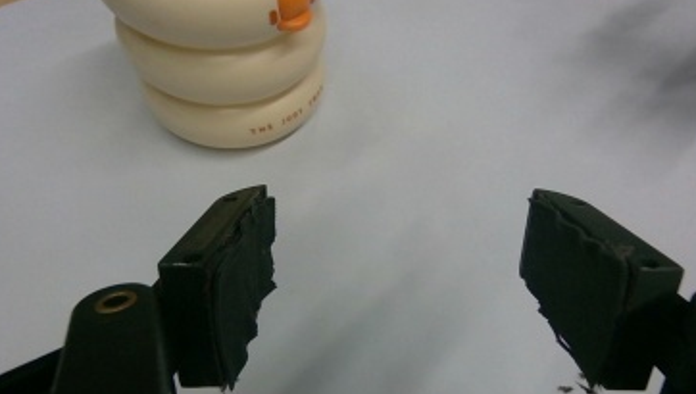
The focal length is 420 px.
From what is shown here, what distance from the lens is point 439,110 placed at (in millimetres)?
268

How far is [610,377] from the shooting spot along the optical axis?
0.07m

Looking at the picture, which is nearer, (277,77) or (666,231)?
(277,77)

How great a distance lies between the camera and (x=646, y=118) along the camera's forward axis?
0.28m

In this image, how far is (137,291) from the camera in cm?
7.0

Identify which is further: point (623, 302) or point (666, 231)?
point (666, 231)

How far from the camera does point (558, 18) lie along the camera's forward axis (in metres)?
0.34

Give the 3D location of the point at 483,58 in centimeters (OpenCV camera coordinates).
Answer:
(9.8, -10.0, 29.9)

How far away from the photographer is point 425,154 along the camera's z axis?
0.25 m

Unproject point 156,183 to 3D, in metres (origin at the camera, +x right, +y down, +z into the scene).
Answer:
(-0.101, -0.007, 0.222)

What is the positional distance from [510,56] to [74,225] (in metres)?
0.29

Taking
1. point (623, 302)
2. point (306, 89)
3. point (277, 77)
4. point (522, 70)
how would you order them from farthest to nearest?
point (522, 70) → point (306, 89) → point (277, 77) → point (623, 302)

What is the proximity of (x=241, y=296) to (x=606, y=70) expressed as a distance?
1.081 feet

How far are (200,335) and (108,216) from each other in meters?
0.17

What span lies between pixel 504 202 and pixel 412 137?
0.07 m

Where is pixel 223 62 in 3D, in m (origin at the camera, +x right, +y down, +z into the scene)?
(-0.054, -0.058, 0.183)

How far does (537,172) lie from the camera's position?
0.25m

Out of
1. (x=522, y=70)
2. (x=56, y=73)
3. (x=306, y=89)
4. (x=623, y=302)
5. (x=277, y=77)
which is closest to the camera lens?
(x=623, y=302)

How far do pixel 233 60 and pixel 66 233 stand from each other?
117mm

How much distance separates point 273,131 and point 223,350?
6.51 inches

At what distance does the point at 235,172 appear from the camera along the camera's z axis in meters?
0.23

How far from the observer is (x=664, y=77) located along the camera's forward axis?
1.003ft
